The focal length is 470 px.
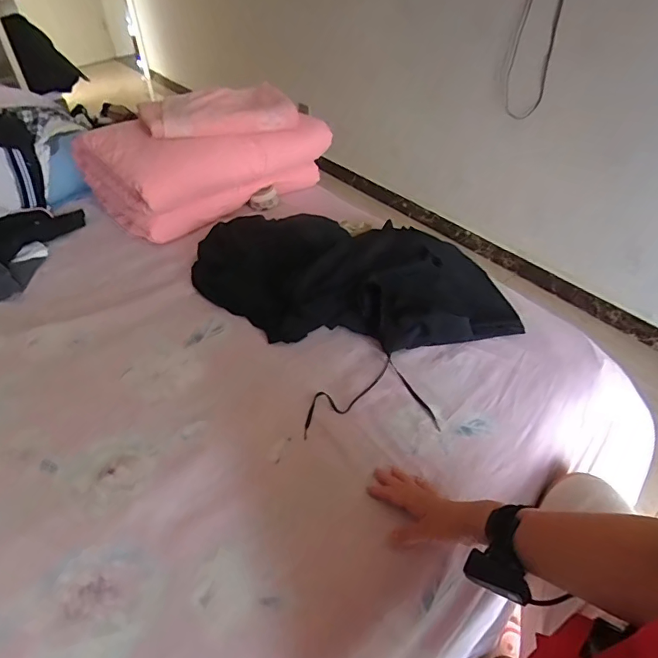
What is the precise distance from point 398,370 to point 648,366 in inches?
50.61

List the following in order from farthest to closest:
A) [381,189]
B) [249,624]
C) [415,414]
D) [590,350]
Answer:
[381,189], [590,350], [415,414], [249,624]

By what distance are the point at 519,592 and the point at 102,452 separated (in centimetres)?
60.4

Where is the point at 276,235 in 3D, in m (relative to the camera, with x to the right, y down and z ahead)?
(-0.113, -0.200, 1.000)

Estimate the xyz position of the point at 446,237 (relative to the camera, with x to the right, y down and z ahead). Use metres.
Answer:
(0.548, -0.428, 2.180)

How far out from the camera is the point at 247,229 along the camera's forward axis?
41.95 inches

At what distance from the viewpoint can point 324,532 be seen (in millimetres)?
651

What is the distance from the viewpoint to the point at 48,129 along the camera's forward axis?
1.292 metres

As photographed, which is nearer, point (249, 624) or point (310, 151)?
point (249, 624)

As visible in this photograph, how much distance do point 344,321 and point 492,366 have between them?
28.5cm

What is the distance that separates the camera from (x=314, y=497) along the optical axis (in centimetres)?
68.2

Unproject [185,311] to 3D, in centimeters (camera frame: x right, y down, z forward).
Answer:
(-29.0, -3.6, 94.3)

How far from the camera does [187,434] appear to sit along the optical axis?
0.737m

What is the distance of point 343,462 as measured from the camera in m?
0.720

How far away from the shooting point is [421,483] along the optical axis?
0.710 m

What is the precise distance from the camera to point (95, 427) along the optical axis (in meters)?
0.756

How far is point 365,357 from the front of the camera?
0.850 metres

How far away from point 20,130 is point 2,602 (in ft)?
3.896

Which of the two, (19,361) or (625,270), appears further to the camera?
(625,270)

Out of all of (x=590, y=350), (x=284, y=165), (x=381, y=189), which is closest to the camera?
(x=590, y=350)

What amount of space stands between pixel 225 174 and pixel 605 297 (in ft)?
4.616

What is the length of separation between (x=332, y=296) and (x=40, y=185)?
0.889 m

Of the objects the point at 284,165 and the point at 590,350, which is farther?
the point at 284,165
